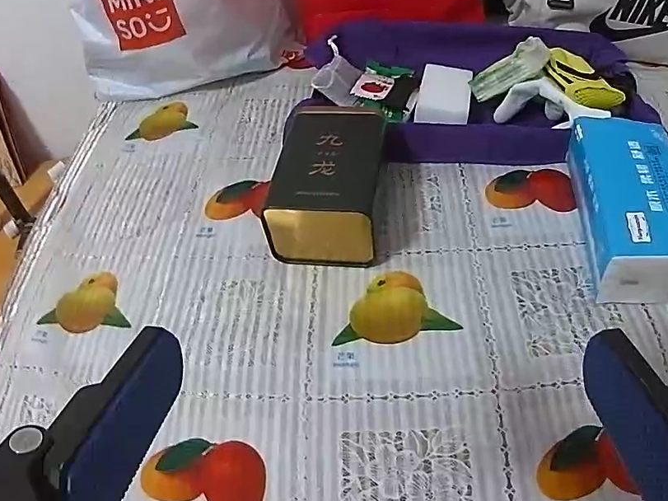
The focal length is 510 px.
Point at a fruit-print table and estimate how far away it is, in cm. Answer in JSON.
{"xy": [376, 409], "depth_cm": 29.7}
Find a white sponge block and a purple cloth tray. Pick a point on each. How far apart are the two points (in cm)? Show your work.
White sponge block: at (442, 92), depth ≈ 47.8 cm
Purple cloth tray: at (464, 141), depth ≈ 44.4 cm
Gap across the image ≈ 5.3 cm
Depth gap = 47.8 − 44.4 = 3.4 cm
Distance = √(gap across the image² + depth gap²) = √(5.3² + 3.4²) = 6.3 cm
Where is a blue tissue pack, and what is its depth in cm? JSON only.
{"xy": [642, 208], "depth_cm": 32.9}
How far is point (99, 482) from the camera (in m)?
0.07
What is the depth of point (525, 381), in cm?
30.3
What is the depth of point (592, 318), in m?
0.33
